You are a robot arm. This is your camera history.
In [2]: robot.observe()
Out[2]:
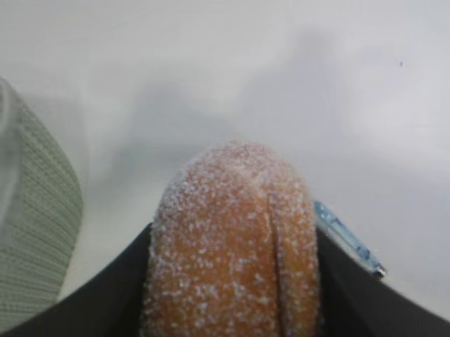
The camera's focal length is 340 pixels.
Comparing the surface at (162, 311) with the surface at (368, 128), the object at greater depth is the surface at (368, 128).
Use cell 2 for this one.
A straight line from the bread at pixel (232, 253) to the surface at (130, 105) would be 7.2 in long.
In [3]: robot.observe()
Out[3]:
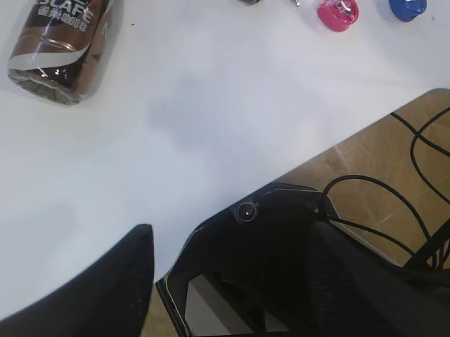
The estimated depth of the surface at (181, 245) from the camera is 12.4 in.
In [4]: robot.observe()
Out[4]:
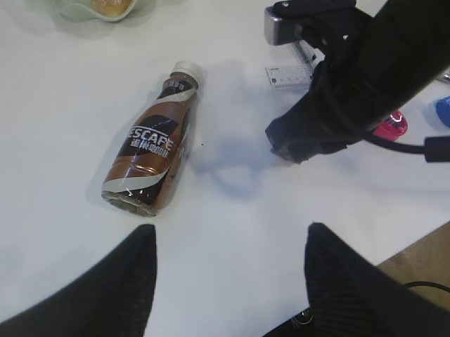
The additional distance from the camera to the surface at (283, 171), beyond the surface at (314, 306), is 10.6 in.
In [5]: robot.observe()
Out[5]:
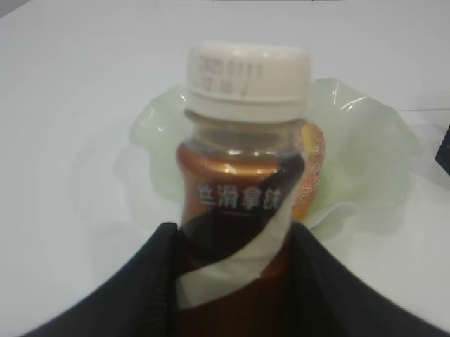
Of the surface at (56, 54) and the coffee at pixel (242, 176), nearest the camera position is the coffee at pixel (242, 176).
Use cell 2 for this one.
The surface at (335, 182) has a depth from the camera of 7.8 in.
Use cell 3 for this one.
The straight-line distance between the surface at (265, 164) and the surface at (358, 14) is 7.5 in.
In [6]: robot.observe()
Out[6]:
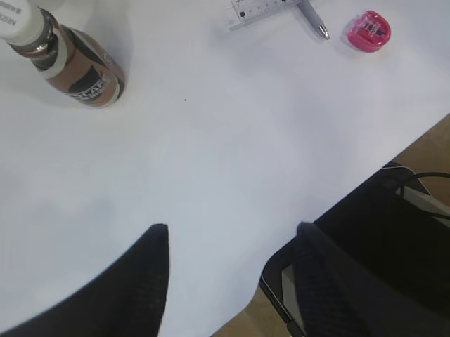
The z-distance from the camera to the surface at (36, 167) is 15.2 in.
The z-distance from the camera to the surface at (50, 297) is 14.8 in.
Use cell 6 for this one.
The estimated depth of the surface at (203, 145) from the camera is 15.2 in.
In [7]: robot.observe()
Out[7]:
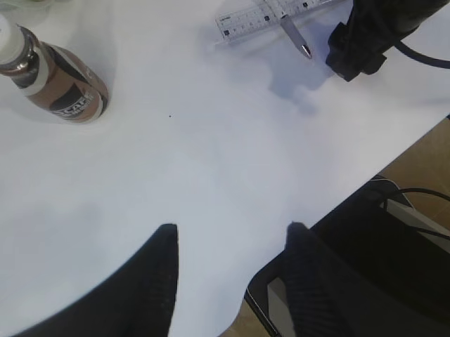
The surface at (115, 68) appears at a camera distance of 15.3 in.
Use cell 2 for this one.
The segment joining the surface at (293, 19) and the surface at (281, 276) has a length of 8.8 in.
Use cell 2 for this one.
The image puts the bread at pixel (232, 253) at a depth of 3.2 in.
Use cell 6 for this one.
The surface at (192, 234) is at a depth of 14.9 in.
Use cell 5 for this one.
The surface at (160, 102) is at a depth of 12.0 in.
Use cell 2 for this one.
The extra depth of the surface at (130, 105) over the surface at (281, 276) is 6.2 in.
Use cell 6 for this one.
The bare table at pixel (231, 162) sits 15.1 in from the camera.
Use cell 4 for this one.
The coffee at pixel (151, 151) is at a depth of 12.2 in.
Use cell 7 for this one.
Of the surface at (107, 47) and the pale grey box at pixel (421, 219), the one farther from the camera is the pale grey box at pixel (421, 219).
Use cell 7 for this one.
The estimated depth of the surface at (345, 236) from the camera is 27.0 in.
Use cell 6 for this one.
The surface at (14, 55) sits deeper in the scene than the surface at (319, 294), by 11.9 in.
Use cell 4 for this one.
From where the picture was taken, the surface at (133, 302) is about 3.6 in away.
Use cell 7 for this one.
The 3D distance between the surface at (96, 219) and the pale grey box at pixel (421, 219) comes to 28.5 in.
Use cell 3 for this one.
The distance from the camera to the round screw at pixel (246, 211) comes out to 37.2 in.
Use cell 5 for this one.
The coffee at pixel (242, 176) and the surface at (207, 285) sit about 1.2 in from each other.
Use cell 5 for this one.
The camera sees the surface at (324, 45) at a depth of 23.8 in.
